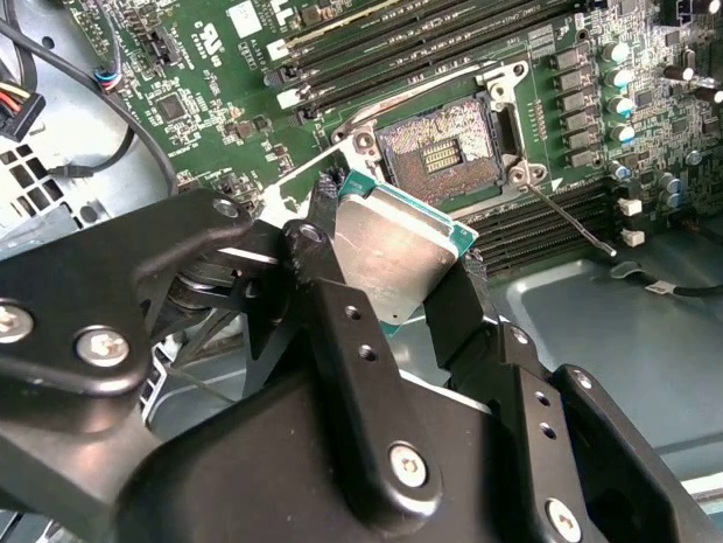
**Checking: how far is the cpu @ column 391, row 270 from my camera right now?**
148 mm

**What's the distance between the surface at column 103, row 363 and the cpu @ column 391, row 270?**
97 mm

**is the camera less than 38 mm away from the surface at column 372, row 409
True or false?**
false

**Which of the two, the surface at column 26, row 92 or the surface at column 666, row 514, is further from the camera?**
the surface at column 26, row 92

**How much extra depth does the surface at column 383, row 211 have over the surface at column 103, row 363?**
76 mm

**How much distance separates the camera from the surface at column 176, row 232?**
91 mm

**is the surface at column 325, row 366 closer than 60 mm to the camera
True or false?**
false

